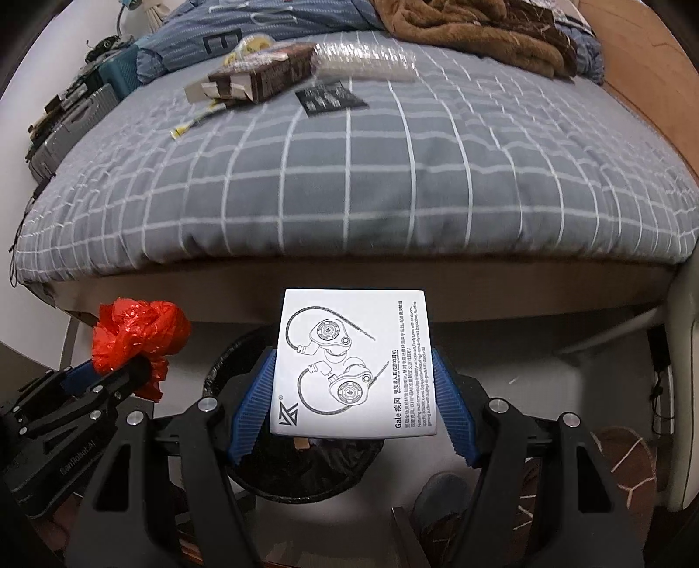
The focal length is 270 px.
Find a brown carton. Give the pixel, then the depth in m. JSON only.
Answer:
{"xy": [261, 83], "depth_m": 0.232}

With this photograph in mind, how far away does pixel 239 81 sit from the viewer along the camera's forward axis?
22.1 cm

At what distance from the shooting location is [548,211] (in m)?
0.18

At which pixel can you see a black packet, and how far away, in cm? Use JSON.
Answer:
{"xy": [330, 101], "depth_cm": 23.3}

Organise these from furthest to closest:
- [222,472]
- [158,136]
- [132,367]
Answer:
1. [158,136]
2. [132,367]
3. [222,472]

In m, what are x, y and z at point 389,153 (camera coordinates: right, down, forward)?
(0.026, -0.103, 0.192)

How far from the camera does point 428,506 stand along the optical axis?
417 mm

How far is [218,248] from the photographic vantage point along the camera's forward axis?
211 mm

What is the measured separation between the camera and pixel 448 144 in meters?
0.20

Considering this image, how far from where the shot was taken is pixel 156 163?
0.703ft

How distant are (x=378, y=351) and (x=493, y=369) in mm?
617

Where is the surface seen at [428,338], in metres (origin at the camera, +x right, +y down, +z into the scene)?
(0.032, 0.024, 0.116)

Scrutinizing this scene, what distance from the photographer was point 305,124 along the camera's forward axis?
206 mm

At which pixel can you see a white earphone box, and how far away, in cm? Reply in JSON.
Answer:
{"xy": [354, 362], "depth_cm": 10.9}

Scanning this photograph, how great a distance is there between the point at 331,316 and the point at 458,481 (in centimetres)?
58.4

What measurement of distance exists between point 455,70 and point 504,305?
1.305 feet

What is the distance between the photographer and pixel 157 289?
1.025ft

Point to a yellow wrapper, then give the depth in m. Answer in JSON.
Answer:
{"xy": [179, 132], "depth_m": 0.241}

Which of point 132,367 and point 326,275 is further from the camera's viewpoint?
point 326,275

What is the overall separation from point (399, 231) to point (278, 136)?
0.436 ft

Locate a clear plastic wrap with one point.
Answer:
[362,63]

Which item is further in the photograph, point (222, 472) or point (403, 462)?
point (403, 462)
